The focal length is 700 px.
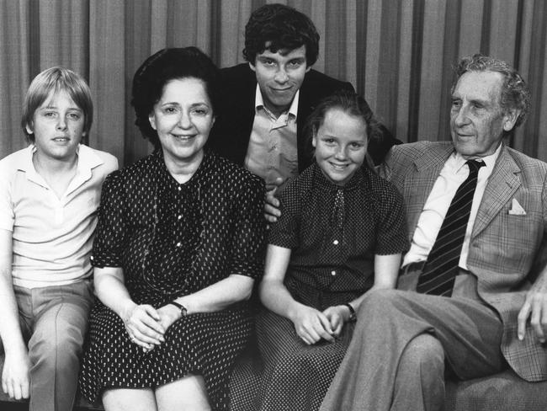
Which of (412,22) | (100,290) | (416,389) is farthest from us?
(412,22)

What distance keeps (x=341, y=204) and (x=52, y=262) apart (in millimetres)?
933

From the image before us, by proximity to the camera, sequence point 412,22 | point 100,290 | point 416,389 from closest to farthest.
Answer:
point 416,389
point 100,290
point 412,22

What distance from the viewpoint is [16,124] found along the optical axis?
289 cm

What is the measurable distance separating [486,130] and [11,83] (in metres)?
1.87

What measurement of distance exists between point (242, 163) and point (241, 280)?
0.59 metres

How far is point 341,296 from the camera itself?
2199mm

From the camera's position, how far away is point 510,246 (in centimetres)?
220

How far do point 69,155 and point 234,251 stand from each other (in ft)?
2.10

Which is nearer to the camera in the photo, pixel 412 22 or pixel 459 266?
pixel 459 266

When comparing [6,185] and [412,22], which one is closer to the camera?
[6,185]

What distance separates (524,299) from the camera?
2.06 m

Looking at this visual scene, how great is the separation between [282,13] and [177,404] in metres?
1.30

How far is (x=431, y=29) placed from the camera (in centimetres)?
272

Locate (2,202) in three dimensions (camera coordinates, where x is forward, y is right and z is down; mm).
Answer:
(2205, -848, -9)

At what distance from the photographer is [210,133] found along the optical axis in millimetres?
2529

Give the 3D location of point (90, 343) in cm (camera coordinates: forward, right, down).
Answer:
(199, -52, 39)

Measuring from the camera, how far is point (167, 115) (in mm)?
2094

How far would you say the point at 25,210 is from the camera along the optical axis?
222 cm

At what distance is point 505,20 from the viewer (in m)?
2.71

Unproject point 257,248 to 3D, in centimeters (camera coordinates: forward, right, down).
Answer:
(213, -5, 13)

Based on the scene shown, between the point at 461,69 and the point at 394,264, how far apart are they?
737 millimetres

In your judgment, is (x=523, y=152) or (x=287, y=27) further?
(x=523, y=152)
